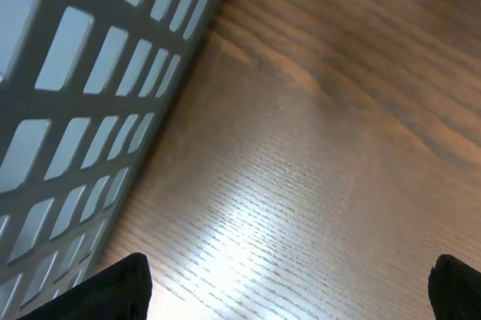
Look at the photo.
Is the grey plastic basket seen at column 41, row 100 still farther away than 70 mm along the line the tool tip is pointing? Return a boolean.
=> false
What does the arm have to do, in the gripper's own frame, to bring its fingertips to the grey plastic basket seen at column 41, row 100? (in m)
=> It's 0.073 m to the left, 0.041 m up and 0.029 m forward in the gripper's frame.
